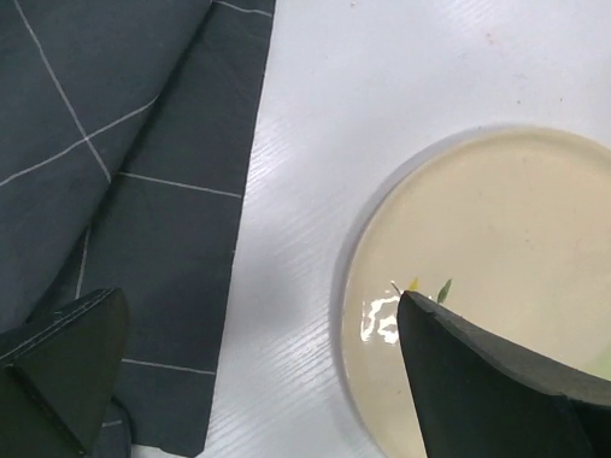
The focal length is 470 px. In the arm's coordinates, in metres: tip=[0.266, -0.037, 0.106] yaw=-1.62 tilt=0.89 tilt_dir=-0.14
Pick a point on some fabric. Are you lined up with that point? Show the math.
Fabric: at (72, 90)
Where the gripper would land if lowered vertically: (249, 274)
Error right in the picture ~ -0.089 m
Error up in the picture ~ 0.092 m
Picture right, in the arm's axes = (cos(yaw), sin(yaw)) = (cos(-1.62), sin(-1.62)) = (-0.049, -0.999)
Picture up, in the arm's axes = (-sin(yaw), cos(yaw)) = (0.999, -0.049)
Move = error right * picture right + error up * picture up = -0.089 * (-0.049, -0.999) + 0.092 * (0.999, -0.049) = (0.096, 0.084) m
Target = tip + move = (0.266, -0.037) + (0.096, 0.084) = (0.362, 0.047) m
Distance to move = sqrt(0.096**2 + 0.084**2) = 0.128 m
Lined up (within 0.02 m)? 0.128 >= 0.02, so no
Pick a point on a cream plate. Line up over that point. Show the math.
Cream plate: at (536, 219)
Where the gripper would land if lowered vertically: (249, 274)
Error right in the picture ~ 0.160 m
Error up in the picture ~ 0.030 m
Picture right, in the arm's axes = (cos(yaw), sin(yaw)) = (cos(-1.62), sin(-1.62)) = (-0.049, -0.999)
Picture up, in the arm's axes = (-sin(yaw), cos(yaw)) = (0.999, -0.049)
Move = error right * picture right + error up * picture up = 0.160 * (-0.049, -0.999) + 0.030 * (0.999, -0.049) = (0.022, -0.161) m
Target = tip + move = (0.266, -0.037) + (0.022, -0.161) = (0.288, -0.198) m
Distance to move = sqrt(0.022**2 + (-0.161)**2) = 0.162 m
Lined up before the move (within 0.02 m)? 0.162 >= 0.02, so no
